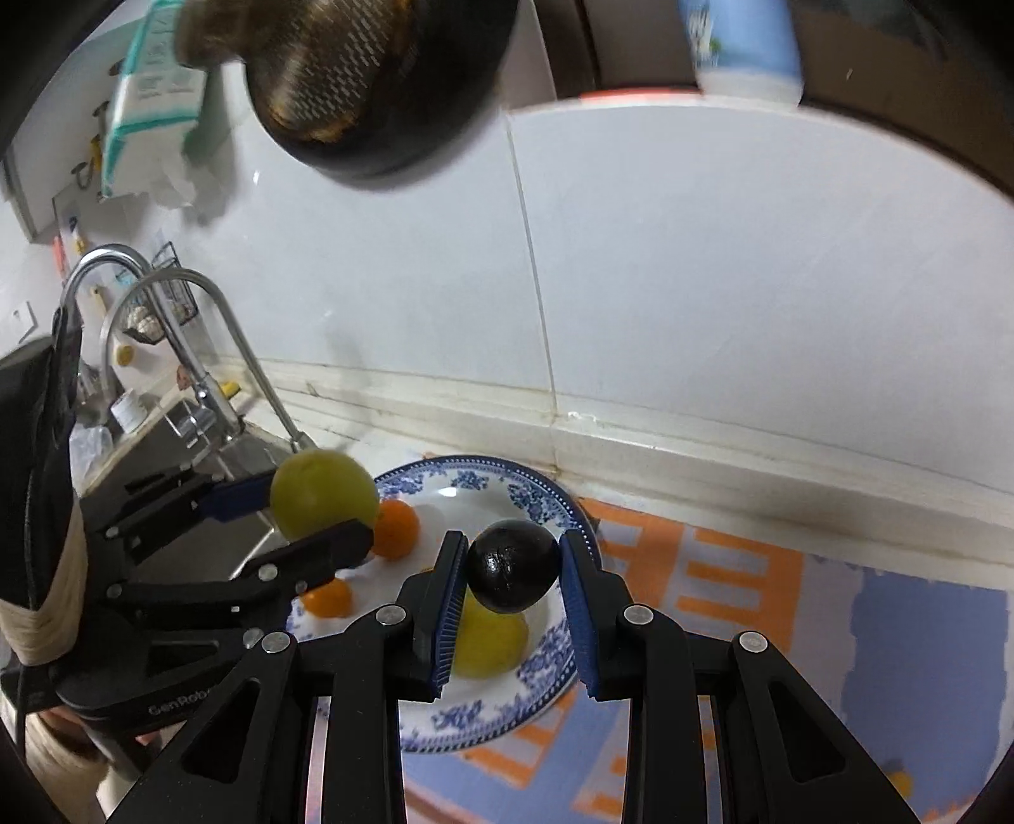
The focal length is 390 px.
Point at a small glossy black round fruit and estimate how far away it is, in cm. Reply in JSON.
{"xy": [513, 566], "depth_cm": 10.2}
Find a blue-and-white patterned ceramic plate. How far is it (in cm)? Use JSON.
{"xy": [507, 712], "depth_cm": 16.0}
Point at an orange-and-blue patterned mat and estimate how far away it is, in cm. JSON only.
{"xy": [747, 584], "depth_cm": 19.2}
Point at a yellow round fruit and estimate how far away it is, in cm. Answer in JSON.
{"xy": [491, 640], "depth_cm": 16.7}
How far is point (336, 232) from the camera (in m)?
0.26
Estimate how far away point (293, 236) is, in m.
0.28
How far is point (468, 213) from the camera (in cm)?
20.5
